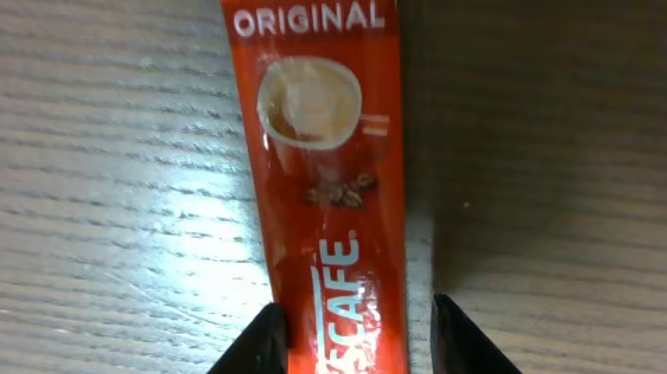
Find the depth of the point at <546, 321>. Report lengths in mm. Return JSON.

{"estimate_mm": 103}

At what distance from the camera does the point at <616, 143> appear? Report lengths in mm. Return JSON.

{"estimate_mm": 88}

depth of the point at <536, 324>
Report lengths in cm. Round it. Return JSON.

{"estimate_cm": 10}

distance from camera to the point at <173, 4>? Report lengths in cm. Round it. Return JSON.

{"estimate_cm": 8}

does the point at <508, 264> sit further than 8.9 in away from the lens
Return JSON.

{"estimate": false}

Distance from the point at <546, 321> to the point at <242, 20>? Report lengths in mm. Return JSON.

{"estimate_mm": 91}

